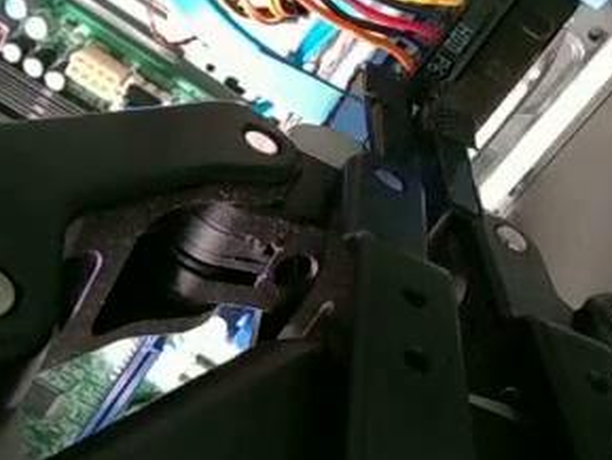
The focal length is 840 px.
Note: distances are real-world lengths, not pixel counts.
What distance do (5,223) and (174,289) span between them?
33 mm

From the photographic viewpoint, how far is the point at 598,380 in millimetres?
95

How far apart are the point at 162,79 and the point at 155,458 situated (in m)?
0.265

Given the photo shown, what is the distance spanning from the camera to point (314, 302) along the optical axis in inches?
4.09

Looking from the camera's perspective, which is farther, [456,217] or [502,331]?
[456,217]

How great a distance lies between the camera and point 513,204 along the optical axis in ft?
1.102

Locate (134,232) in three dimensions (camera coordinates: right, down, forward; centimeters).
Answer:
(-2.0, 0.0, 9.7)

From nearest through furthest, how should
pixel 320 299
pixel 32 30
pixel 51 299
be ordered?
pixel 51 299
pixel 320 299
pixel 32 30

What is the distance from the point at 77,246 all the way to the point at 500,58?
0.329 ft

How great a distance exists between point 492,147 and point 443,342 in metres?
0.093

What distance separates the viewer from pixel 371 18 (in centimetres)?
15.5

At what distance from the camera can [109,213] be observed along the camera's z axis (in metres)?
0.091

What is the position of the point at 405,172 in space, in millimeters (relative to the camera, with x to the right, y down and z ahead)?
(15, -9, 126)

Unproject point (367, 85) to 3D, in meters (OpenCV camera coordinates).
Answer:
(0.011, -0.026, 0.152)

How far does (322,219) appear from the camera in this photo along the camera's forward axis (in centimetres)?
11.7

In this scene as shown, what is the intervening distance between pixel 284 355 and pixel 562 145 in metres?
0.259

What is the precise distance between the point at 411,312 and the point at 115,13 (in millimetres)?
257

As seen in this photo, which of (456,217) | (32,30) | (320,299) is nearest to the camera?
(320,299)

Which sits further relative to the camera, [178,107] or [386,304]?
[178,107]

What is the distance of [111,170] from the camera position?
0.093 metres

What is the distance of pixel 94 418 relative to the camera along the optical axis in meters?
0.409

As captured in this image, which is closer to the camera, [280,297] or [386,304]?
[386,304]

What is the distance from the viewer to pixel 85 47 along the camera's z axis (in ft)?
1.033
